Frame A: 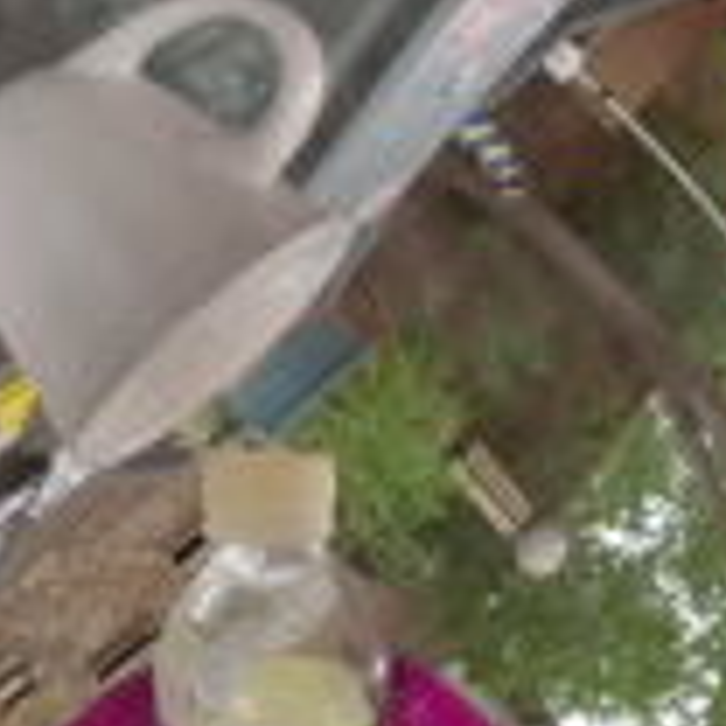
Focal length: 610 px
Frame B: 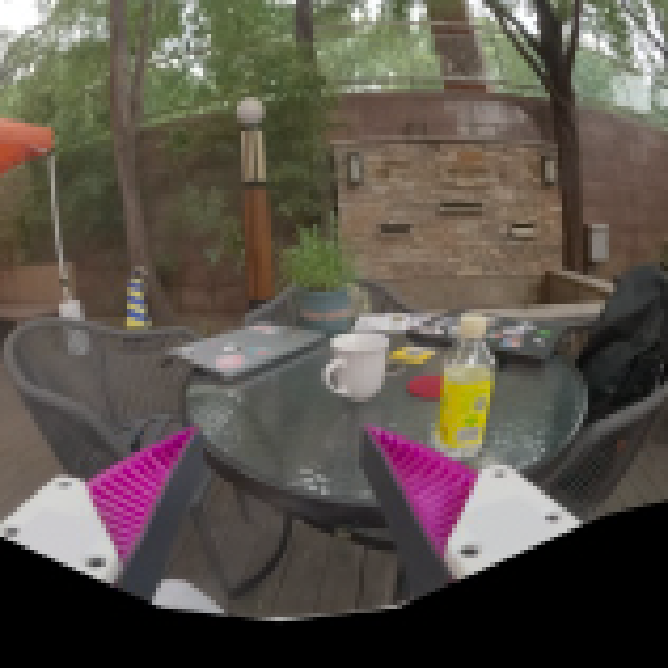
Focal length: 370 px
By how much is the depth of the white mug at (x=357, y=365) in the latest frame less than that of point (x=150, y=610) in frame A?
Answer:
2.19 metres
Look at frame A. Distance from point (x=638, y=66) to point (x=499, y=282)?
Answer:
1.80 metres
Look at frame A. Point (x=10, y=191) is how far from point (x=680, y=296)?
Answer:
3.63 metres
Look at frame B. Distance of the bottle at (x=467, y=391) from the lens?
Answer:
0.42 metres
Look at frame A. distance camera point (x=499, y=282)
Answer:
3.11 metres
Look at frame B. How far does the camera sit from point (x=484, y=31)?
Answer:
2.57 metres
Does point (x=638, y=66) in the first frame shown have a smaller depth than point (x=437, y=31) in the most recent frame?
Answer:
no
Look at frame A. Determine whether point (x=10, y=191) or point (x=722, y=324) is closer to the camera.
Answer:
point (x=10, y=191)
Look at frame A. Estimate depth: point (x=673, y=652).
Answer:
2.93 metres
